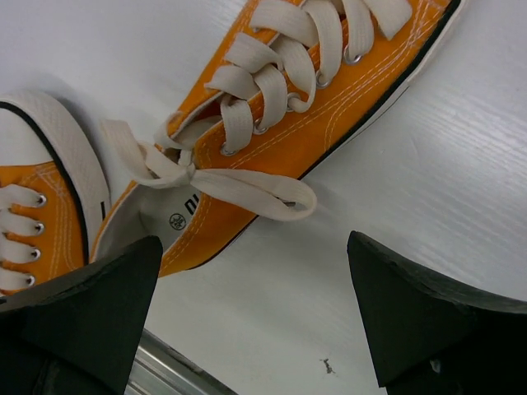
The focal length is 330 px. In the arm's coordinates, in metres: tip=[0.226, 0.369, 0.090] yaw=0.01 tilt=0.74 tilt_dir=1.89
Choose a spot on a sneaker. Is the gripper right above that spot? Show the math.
Sneaker: pixel (53, 189)
Where the gripper would land: (282, 213)
Offset right in the image ≈ -0.138 m
Offset up in the image ≈ 0.017 m
Image right, in the arm's axes = (cos(yaw), sin(yaw)) = (cos(0.01), sin(0.01)) = (1.000, 0.010)
Image up, in the arm's axes = (-sin(yaw), cos(yaw)) = (-0.010, 1.000)
Move = offset right * image right + offset up * image up = -0.138 * (1.000, 0.010) + 0.017 * (-0.010, 1.000) = (-0.138, 0.016) m
Goal = tip + move = (0.226, 0.369) + (-0.138, 0.016) = (0.088, 0.385) m
Length of the move = sqrt((-0.138)^2 + 0.016^2) = 0.139 m
Lined up (within 0.02 m)? 0.139 >= 0.02, so no
